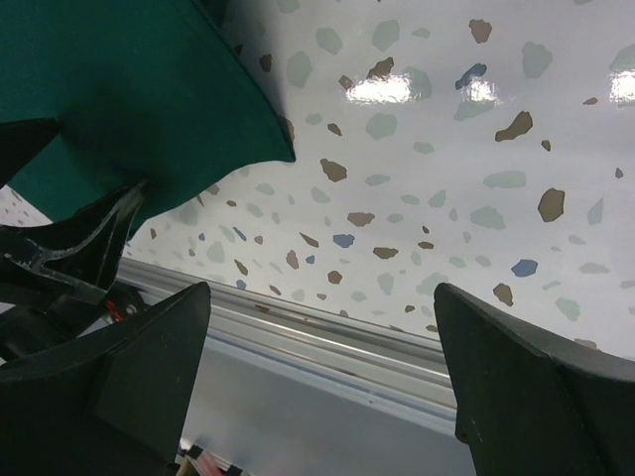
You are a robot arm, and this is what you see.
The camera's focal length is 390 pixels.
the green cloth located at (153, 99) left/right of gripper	Left.
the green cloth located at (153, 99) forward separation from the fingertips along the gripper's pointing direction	13 cm.
